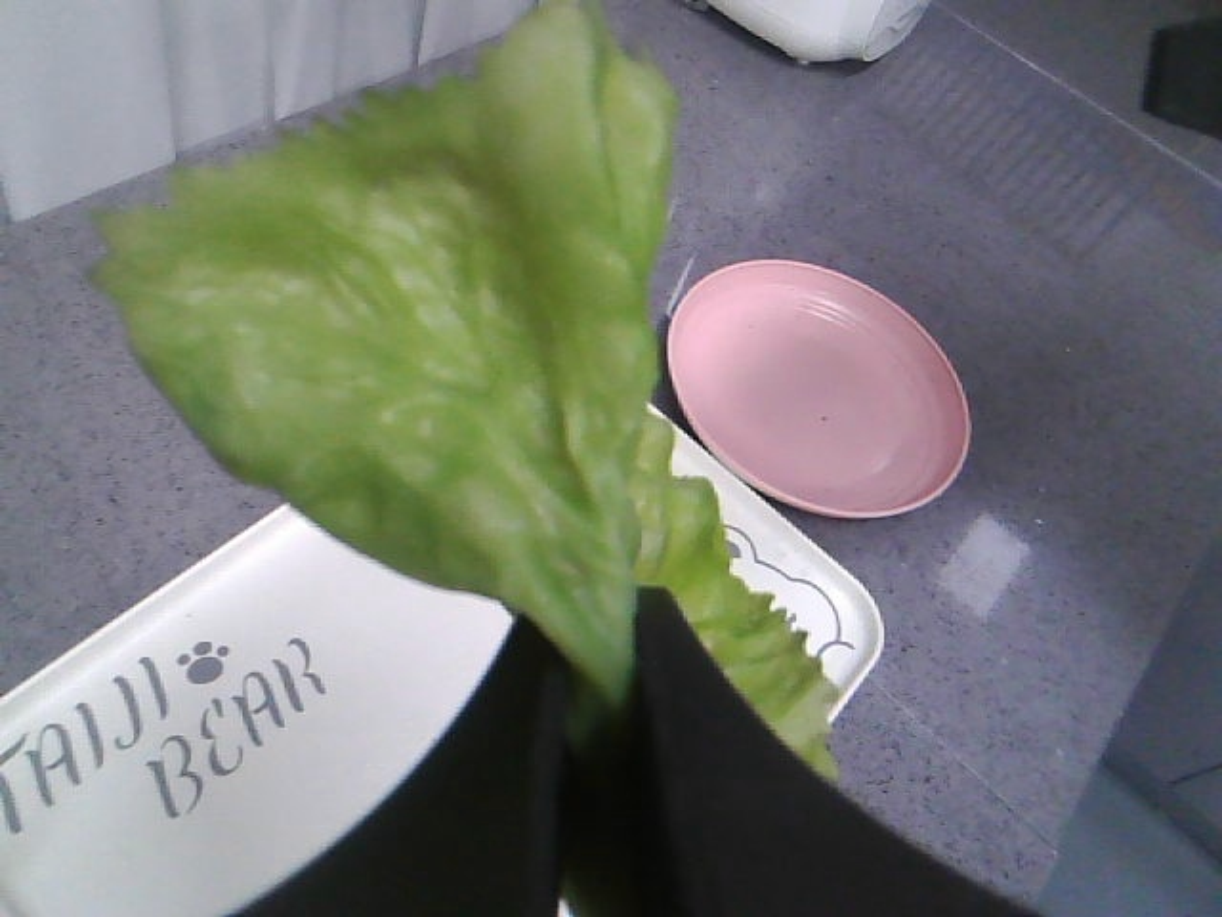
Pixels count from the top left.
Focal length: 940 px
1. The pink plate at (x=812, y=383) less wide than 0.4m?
yes
